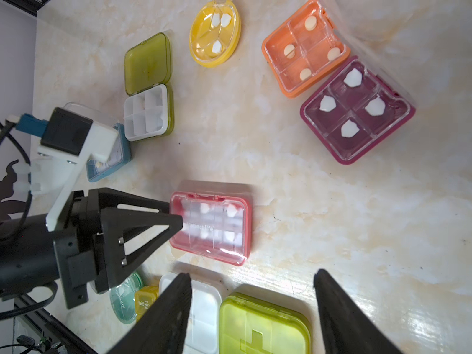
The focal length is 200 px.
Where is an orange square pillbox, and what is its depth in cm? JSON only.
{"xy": [306, 48], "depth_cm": 19.9}
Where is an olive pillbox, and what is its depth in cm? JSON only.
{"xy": [148, 92], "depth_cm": 29.7}
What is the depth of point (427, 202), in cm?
16.1
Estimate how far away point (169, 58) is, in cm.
29.8
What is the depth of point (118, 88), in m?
0.36
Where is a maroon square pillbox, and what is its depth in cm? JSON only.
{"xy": [356, 111], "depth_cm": 17.7}
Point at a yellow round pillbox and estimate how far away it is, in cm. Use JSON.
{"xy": [215, 34], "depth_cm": 25.2}
